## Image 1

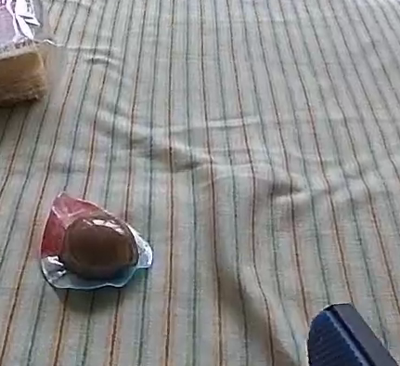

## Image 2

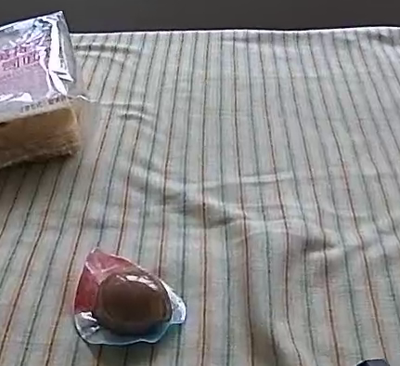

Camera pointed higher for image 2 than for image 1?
Yes.
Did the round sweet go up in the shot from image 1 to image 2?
No.
